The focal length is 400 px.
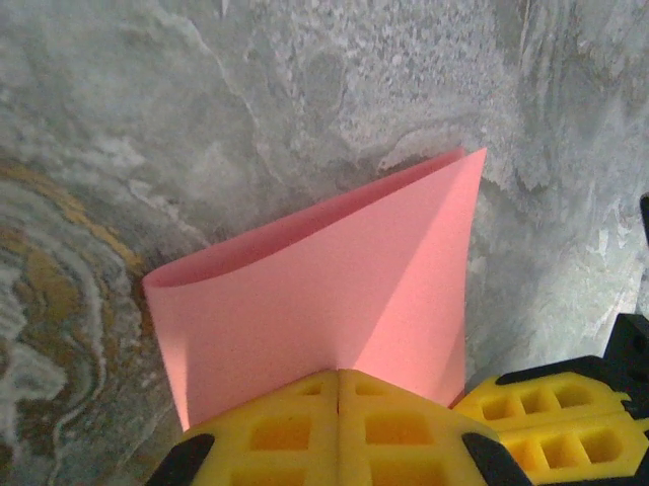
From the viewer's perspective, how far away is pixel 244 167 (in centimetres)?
6.8

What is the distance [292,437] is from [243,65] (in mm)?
65

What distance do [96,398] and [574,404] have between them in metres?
0.144

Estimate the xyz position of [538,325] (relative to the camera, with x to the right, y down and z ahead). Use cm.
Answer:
(11.0, 4.3, 20.8)

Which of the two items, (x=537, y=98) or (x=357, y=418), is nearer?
(x=357, y=418)

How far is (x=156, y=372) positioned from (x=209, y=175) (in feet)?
0.107

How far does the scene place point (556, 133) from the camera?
0.171 metres

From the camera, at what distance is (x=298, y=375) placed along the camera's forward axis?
0.086 m

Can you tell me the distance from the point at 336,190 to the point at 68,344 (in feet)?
0.177

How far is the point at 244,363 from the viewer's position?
0.075m

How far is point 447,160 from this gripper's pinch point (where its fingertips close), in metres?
0.069

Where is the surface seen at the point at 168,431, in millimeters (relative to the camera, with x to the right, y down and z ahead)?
(-27, 32, 67)

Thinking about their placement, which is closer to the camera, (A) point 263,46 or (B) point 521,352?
(A) point 263,46

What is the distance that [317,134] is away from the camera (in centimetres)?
7.8

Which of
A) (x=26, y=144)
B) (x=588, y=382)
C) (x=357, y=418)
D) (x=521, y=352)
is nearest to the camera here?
(x=26, y=144)

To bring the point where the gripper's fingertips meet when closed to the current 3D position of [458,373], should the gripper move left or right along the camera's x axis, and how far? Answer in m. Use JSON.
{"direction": "right", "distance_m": 0.046}

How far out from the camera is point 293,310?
0.267 feet

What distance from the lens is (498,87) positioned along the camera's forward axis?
0.415 feet

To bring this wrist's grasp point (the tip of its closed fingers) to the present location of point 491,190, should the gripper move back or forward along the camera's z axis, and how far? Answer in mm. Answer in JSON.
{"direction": "forward", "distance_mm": 44}

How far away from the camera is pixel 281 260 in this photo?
77mm

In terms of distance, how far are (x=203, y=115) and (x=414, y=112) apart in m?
0.056

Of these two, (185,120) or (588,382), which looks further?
(588,382)

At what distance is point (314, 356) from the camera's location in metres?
0.088

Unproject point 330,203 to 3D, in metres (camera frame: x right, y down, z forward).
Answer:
(0.000, -0.008, 0.083)

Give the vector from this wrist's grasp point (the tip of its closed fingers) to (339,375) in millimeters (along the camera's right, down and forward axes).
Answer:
(1, -7, -7)

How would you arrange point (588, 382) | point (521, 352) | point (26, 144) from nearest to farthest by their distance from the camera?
point (26, 144) → point (588, 382) → point (521, 352)

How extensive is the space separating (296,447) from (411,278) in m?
0.055
